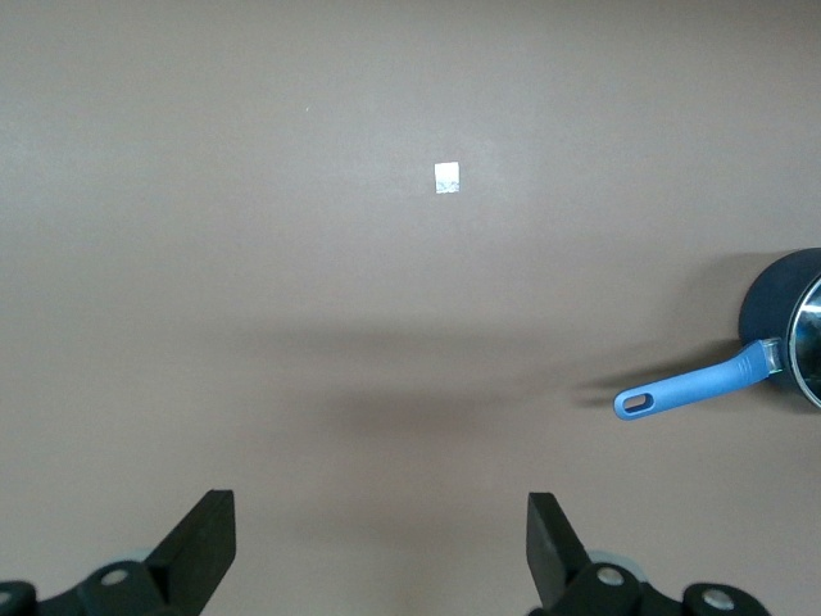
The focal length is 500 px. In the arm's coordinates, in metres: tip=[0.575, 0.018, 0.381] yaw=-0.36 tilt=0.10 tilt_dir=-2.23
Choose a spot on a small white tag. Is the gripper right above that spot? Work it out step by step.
Small white tag: at (447, 180)
Going straight down, the gripper lands at: (415, 306)
Offset right in the image ~ 0.035 m
Offset up in the image ~ 0.133 m
Image right, in the arm's axes = (cos(yaw), sin(yaw)) = (cos(-0.36), sin(-0.36)) = (0.936, -0.352)
Image up, in the arm's axes = (-sin(yaw), cos(yaw)) = (0.352, 0.936)
Move = offset right * image right + offset up * image up = 0.035 * (0.936, -0.352) + 0.133 * (0.352, 0.936) = (0.080, 0.112) m
New position = tip + move = (0.575, 0.018) + (0.080, 0.112) = (0.655, 0.130) m
Distance to move = sqrt(0.080**2 + 0.112**2) = 0.138 m
Lined up (within 0.02 m)? 0.138 >= 0.02, so no
